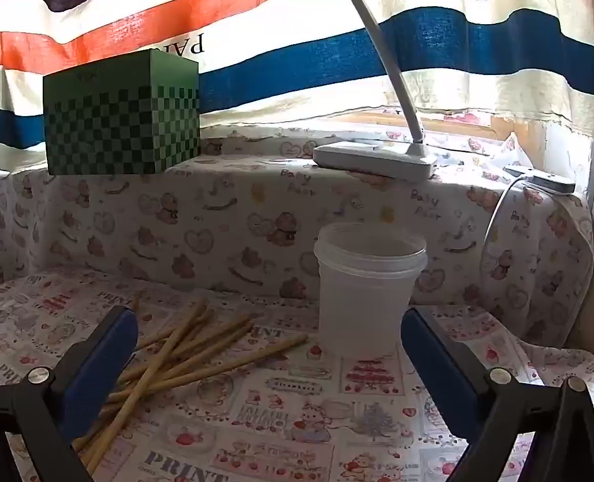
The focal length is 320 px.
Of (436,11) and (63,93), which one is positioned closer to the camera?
(436,11)

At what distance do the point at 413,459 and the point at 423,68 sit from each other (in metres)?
0.333

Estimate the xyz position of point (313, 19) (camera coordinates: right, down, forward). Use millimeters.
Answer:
(27, -282, 332)

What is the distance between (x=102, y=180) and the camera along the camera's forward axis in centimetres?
32.5

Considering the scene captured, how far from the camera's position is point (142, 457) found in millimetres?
150

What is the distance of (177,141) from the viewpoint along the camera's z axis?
340mm

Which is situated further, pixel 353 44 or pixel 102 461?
pixel 353 44

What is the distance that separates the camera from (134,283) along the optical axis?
35.8 centimetres

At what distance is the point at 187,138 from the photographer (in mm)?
367

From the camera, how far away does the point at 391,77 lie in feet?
0.942

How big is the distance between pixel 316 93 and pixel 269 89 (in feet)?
0.210

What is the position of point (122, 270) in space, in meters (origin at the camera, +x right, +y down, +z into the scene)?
(-0.228, 0.043, 0.369)

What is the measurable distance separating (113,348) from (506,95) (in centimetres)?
40.7

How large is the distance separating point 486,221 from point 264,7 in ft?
1.273

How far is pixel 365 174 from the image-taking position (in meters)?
0.309

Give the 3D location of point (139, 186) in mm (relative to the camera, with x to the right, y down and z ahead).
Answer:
(-179, -61, 324)

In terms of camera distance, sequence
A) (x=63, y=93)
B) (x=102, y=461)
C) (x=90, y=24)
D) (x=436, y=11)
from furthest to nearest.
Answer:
1. (x=90, y=24)
2. (x=63, y=93)
3. (x=436, y=11)
4. (x=102, y=461)

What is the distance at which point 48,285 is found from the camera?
12.61 inches

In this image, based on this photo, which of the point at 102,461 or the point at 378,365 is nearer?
the point at 102,461

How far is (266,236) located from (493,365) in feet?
0.886

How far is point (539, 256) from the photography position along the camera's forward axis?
29.9 cm

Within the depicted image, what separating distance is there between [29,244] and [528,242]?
0.705 metres

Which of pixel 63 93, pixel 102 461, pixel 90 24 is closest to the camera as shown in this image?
pixel 102 461
